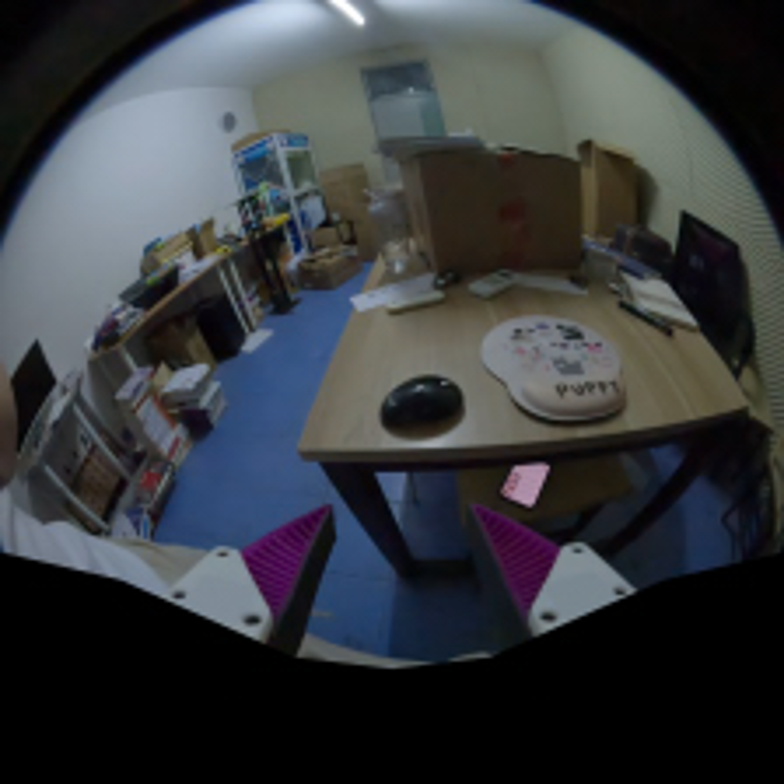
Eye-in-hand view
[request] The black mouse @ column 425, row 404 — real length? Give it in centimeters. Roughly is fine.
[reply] 10 centimeters
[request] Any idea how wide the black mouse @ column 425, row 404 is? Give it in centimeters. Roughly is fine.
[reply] 6 centimeters
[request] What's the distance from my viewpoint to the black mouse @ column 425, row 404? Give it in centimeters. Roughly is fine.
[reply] 36 centimeters
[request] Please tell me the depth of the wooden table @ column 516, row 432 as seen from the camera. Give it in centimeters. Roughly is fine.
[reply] 33 centimeters
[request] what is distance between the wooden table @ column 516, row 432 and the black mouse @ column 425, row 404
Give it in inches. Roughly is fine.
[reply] 4 inches
